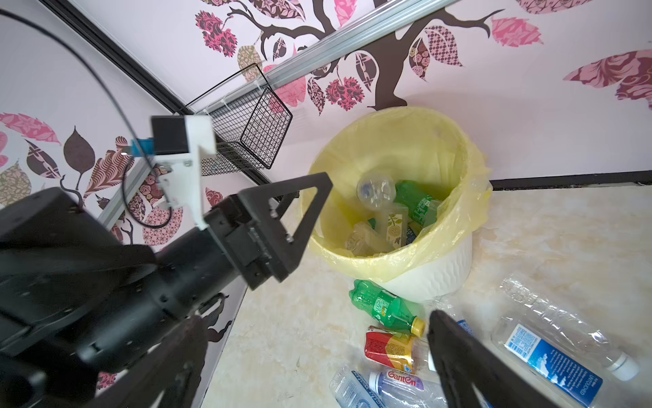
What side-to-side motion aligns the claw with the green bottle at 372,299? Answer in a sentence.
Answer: The lateral move that lines the hand up with the green bottle at 372,299 is 12.4cm right.
